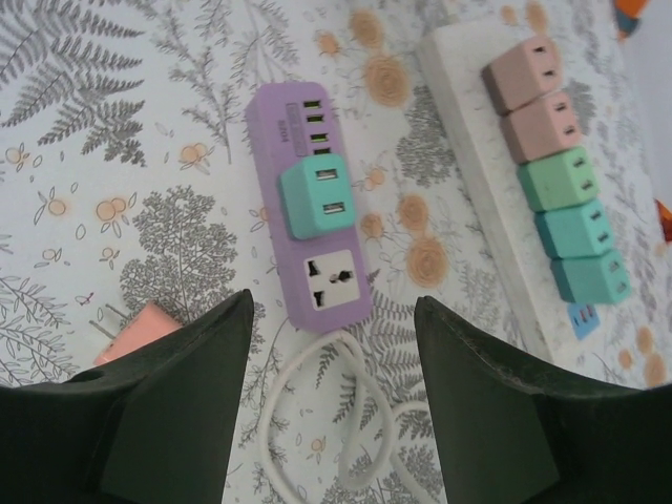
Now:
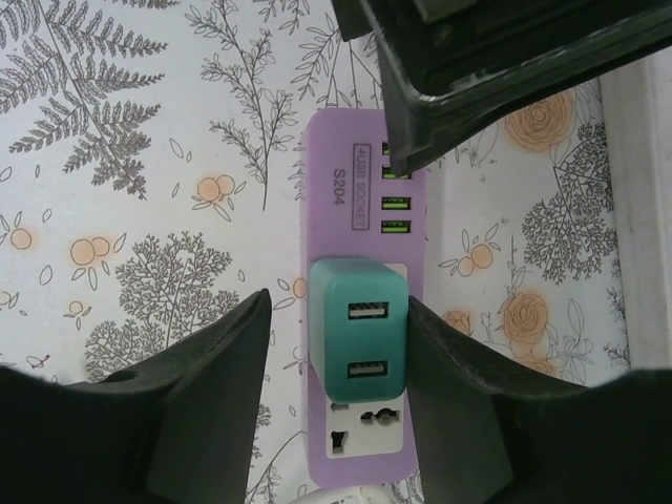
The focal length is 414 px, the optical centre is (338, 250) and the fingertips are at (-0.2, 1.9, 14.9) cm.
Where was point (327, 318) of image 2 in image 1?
[306, 185]
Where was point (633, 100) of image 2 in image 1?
[436, 65]
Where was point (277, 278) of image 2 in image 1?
[248, 209]
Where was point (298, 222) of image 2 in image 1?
[255, 168]
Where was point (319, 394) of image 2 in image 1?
[299, 261]
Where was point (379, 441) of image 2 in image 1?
[345, 293]
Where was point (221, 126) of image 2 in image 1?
[189, 111]
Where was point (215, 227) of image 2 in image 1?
[199, 180]
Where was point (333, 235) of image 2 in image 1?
[286, 160]
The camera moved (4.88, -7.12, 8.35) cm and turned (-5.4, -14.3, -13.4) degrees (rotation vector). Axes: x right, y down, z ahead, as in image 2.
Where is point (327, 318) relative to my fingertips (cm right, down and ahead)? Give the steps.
In image 1: (306, 185)
Lens distortion: small
With the camera's turn undone = (306, 185) rotated by (5.4, 14.3, 13.4) degrees = (431, 149)
Disparity in y = 149 - 318 = -169 px
Pixels from centre = 149 - 250 = -101 px
Depth = (focal length · move down - pixels from centre · move ahead) / disparity = (414 · (-7.12) - (-101) · 8.35) / (-169) = (-2947.68 - (-843.35)) / (-169) = -2104.33 / (-169) = 12.5 cm
Right of the camera = (x - centre x) · depth / focal length = (327 - 338) · 12.5 / 414 = -0.3 cm
Down from the camera = (y - centre y) · depth / focal length = (318 - 250) · 12.5 / 414 = 2.1 cm
Offset = (right, down, depth) - fingertips = (-0.3, 2.1, 12.5) - (-0.2, 1.9, 14.9) = (-0.1, 0.2, -2.4) cm
Would closing now pinch that exact spot? maybe
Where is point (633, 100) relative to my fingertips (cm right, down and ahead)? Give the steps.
In image 1: (436, 65)
Lens distortion: small
With the camera's turn undone = (436, 65) rotated by (5.4, 14.3, 13.4) degrees = (617, 37)
Disparity in y = 37 - 100 = -63 px
Pixels from centre = 37 - 250 = -213 px
Depth = (focal length · move down - pixels from centre · move ahead) / disparity = (414 · (-7.12) - (-213) · 8.35) / (-63) = (-2947.68 - (-1778.55)) / (-63) = -1169.13 / (-63) = 18.6 cm
Right of the camera ≈ 13.4 cm
Down from the camera ≈ -6.8 cm
Offset = (right, down, depth) - fingertips = (13.4, -6.8, 18.6) - (-0.2, 1.9, 14.9) = (13.6, -8.7, 3.7) cm
Would closing now pinch that exact spot? no
